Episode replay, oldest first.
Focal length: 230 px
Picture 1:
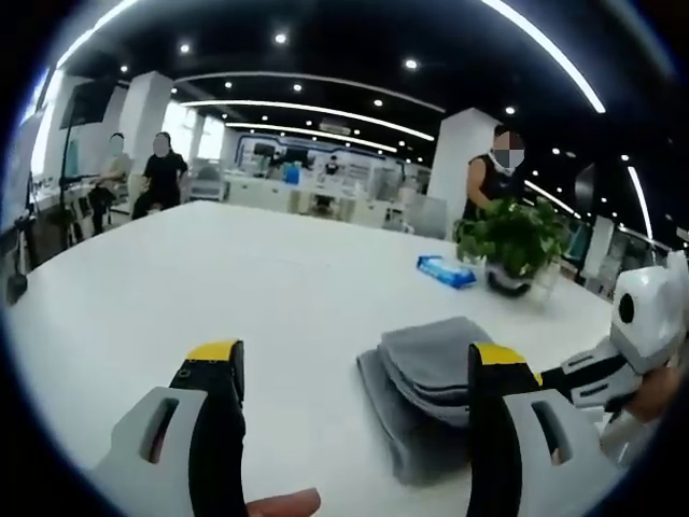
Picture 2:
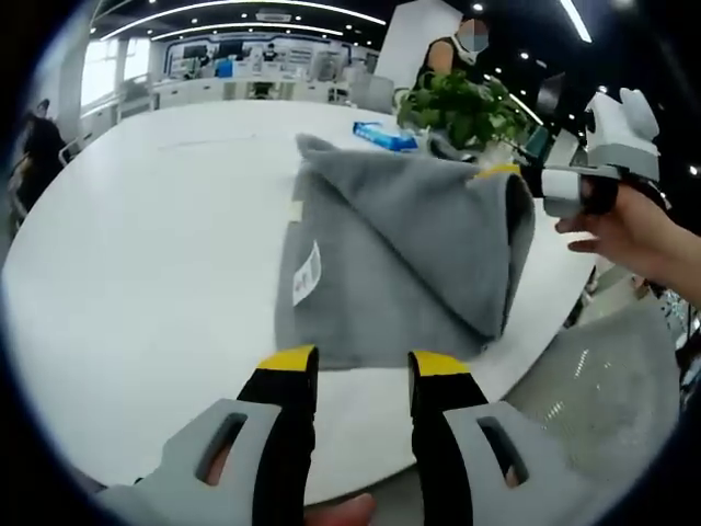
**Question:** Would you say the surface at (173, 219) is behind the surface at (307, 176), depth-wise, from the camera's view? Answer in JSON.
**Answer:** {"estimate": false}

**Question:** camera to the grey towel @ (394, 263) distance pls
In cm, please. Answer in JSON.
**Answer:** {"estimate_cm": 24}

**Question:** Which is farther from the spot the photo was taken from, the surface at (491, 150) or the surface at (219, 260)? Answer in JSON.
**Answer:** {"estimate": "surface at (491, 150)"}

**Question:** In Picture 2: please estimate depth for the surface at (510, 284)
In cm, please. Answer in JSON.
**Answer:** {"estimate_cm": 17}

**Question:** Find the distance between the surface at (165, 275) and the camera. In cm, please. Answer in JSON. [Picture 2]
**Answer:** {"estimate_cm": 16}

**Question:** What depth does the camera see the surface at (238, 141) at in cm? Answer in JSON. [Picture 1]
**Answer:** {"estimate_cm": 505}

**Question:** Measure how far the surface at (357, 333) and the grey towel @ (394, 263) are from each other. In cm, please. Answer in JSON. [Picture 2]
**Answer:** {"estimate_cm": 10}

